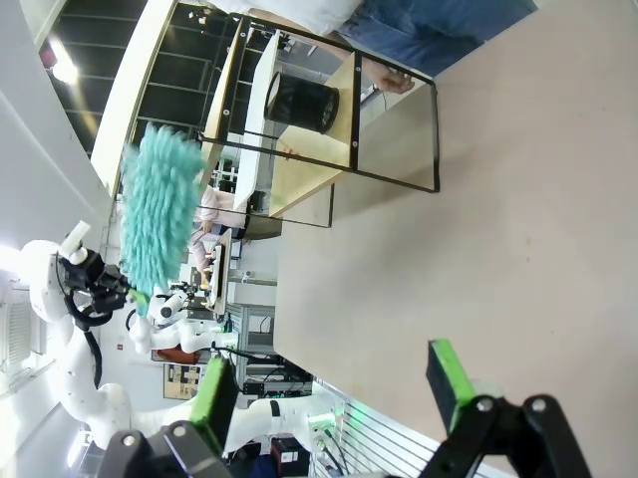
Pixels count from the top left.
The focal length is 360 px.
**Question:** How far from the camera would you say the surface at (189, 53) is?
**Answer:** 557 centimetres.

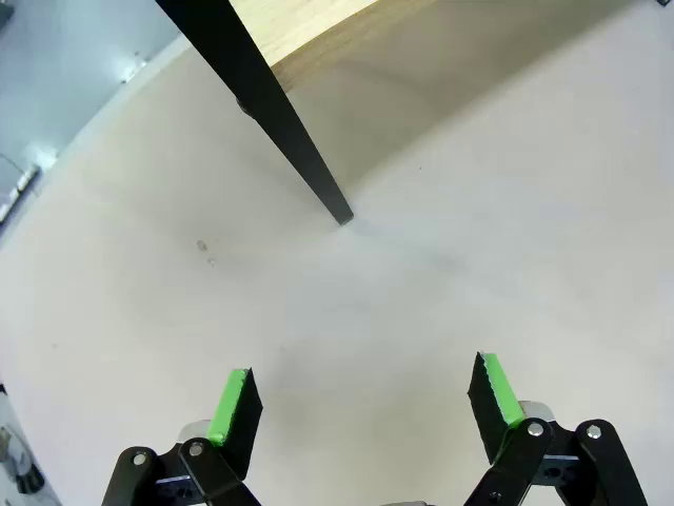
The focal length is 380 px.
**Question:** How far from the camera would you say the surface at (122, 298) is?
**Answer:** 26 centimetres.

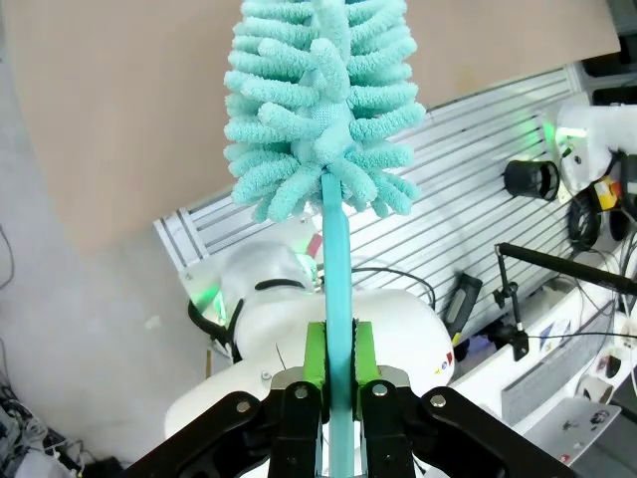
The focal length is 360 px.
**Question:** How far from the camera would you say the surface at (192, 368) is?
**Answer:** 134 centimetres.

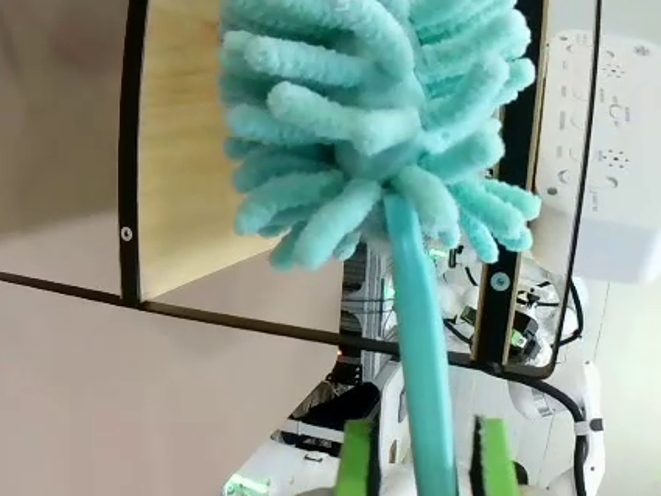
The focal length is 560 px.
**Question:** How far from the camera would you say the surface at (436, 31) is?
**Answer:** 13 centimetres.

